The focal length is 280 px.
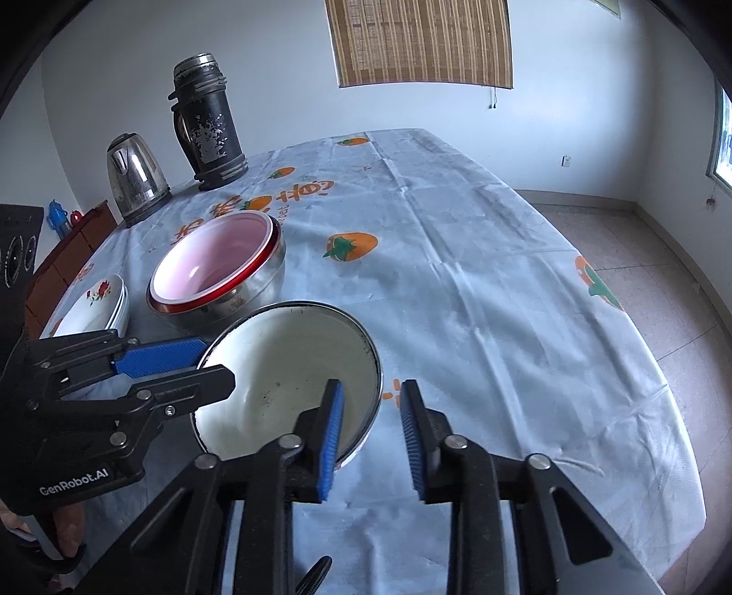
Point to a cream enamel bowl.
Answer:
[284,366]

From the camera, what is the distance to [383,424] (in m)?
0.158

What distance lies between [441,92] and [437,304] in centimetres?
184.9

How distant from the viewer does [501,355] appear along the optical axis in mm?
179

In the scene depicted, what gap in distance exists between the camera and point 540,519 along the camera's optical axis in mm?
45

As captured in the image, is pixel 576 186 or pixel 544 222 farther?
pixel 576 186

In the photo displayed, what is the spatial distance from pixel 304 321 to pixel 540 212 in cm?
235.2

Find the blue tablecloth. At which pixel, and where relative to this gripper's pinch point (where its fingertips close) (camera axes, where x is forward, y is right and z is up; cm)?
[458, 275], offset (10.5, 7.6, 7.1)

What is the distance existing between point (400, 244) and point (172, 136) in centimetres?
209.2

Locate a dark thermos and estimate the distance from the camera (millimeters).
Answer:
(208, 119), 406 millimeters

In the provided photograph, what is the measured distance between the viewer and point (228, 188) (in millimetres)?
493

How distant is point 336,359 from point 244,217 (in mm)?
162

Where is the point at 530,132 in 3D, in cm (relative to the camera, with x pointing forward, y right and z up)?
(149.0, 118.8, 134.0)

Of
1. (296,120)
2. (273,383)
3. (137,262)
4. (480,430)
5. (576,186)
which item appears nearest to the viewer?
(480,430)

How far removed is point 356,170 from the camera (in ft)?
1.440

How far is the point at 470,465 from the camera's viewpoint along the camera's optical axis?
0.221ft

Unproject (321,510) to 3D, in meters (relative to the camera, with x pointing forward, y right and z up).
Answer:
(0.126, -0.026, -0.107)

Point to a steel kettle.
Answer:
[135,176]

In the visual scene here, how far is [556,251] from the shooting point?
0.247 m

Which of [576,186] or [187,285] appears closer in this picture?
[187,285]

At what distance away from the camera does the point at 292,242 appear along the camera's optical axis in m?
0.298
